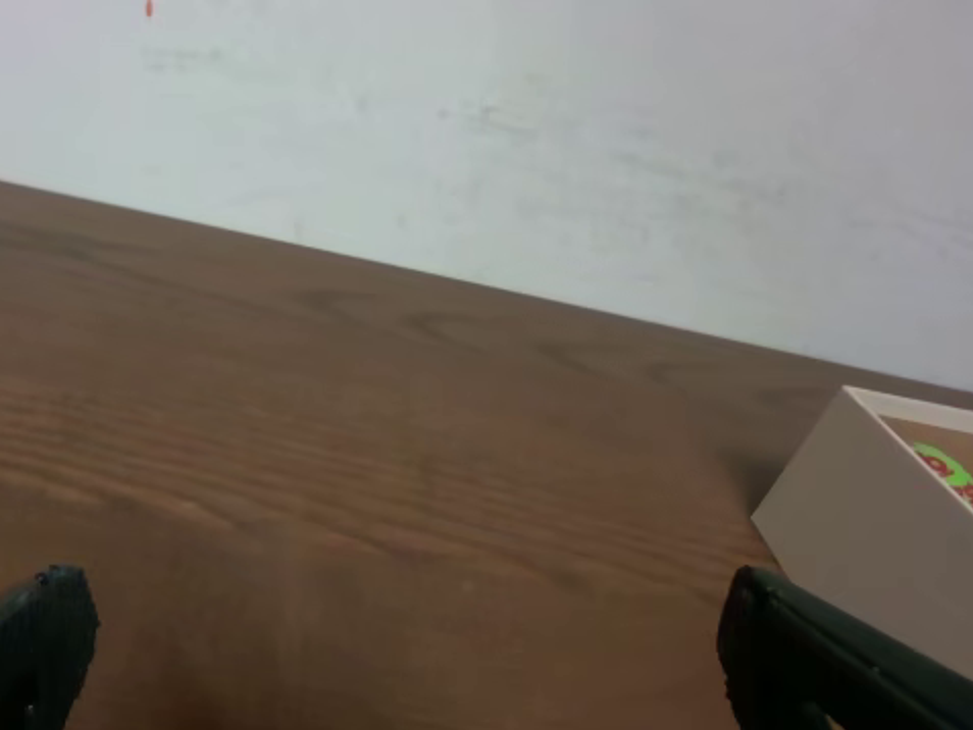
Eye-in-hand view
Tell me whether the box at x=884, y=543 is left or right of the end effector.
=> The answer is right.
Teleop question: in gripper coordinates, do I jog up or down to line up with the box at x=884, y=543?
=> Move down.
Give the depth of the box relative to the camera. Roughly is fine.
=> About 314mm.
